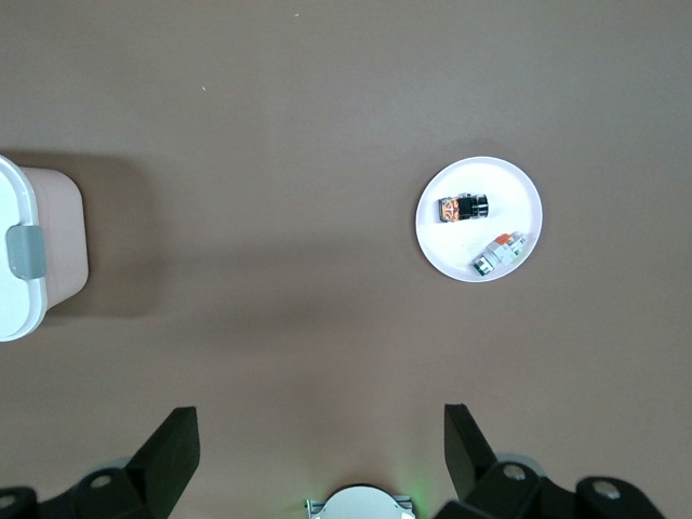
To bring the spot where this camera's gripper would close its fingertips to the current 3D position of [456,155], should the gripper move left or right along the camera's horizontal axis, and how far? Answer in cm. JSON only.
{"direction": "right", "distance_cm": 16.9}

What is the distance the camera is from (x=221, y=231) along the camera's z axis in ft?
2.125

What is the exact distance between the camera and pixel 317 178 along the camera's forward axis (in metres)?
0.626

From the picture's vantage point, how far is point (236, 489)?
745 mm

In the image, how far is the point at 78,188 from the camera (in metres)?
0.639

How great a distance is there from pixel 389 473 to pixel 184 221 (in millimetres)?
547

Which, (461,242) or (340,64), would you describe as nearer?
(340,64)

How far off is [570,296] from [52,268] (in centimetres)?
74.7

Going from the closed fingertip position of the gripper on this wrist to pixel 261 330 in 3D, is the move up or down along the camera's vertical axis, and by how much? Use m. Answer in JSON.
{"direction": "down", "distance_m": 0.052}

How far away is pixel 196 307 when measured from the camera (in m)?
0.675

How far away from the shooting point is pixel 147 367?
700 millimetres

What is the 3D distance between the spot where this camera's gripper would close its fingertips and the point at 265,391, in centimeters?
57.6

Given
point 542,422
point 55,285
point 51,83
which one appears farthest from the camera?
point 542,422

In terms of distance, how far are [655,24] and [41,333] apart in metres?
1.041

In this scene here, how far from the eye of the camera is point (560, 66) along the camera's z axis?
58.2 cm

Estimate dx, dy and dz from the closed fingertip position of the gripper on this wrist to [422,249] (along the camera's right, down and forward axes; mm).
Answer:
(121, -78, 464)

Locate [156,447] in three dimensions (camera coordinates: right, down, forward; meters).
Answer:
(-0.056, 0.054, 0.120)

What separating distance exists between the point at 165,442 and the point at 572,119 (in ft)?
2.155

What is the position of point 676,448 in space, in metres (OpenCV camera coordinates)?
(0.550, 0.314, 0.698)

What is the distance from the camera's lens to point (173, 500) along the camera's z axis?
126mm

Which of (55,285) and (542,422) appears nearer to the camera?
(55,285)

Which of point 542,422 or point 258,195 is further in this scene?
point 542,422

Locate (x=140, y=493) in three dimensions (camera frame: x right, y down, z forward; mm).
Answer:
(-55, 61, 110)

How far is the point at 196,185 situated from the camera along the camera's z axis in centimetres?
63.4

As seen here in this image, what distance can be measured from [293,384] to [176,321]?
0.217 m

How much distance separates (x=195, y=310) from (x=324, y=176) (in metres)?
0.301

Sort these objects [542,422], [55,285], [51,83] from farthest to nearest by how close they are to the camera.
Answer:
[542,422], [51,83], [55,285]
